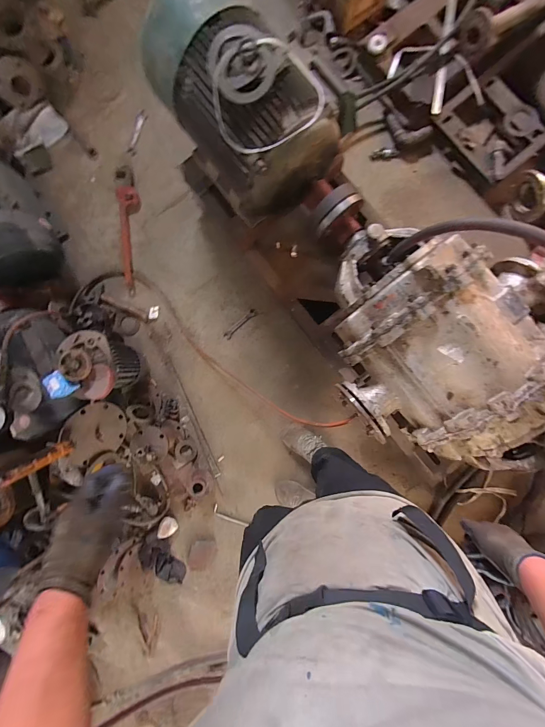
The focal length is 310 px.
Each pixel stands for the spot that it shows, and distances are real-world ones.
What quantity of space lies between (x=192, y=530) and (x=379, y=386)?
102.6cm

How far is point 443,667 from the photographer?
0.800 ft

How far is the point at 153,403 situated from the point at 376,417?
94.9 centimetres

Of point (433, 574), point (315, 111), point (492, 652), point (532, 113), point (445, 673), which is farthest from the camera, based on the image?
point (532, 113)

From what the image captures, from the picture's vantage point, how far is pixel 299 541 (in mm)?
457

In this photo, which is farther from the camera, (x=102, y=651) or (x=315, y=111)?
(x=102, y=651)

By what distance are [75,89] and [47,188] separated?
0.471m

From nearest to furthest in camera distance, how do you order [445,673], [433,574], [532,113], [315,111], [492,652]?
[445,673]
[492,652]
[433,574]
[315,111]
[532,113]

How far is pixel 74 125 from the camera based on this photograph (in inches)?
58.79

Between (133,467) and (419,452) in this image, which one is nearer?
(419,452)

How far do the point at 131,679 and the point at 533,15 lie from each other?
3192 mm

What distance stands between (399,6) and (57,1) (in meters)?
1.525

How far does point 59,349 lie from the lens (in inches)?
44.34

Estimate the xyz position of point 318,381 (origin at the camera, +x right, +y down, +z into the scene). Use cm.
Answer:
(20.4, 7.8, 138.7)

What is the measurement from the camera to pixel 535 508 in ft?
4.227

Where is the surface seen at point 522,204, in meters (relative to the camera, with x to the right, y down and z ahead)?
(1.039, -0.660, 1.305)

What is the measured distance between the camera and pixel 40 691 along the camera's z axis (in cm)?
31.8

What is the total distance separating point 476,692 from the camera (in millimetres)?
214

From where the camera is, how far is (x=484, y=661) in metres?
0.265

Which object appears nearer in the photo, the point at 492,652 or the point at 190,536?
the point at 492,652

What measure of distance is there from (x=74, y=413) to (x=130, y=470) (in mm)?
342

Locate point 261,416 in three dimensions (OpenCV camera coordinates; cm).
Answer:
(-4.9, 23.3, 138.8)

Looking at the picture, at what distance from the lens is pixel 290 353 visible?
1384mm
